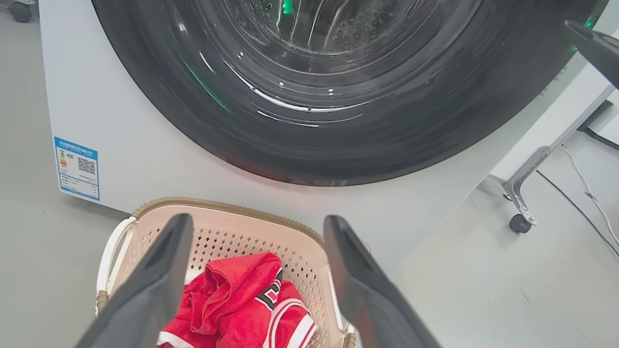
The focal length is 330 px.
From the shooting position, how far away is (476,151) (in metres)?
0.44

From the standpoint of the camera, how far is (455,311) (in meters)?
0.70

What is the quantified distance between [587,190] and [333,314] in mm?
1923

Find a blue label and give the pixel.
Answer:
(76, 167)

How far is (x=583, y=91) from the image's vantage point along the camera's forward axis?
0.99m

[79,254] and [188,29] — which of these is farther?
[79,254]

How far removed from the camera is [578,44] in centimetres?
29.7

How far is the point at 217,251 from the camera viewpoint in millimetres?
484

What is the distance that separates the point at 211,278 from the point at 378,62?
1.113ft

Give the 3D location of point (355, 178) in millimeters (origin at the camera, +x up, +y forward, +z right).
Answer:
(-6, 404, 55)

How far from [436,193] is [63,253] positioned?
0.55 metres

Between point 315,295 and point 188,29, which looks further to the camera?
point 315,295

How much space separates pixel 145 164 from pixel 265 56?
0.745ft

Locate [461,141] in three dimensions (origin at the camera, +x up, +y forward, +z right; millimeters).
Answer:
(34, 376, 161)

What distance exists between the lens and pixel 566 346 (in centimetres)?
76.8

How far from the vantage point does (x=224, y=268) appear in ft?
1.34

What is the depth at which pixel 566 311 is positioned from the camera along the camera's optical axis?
87.6cm

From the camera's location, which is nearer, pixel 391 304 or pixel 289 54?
pixel 391 304
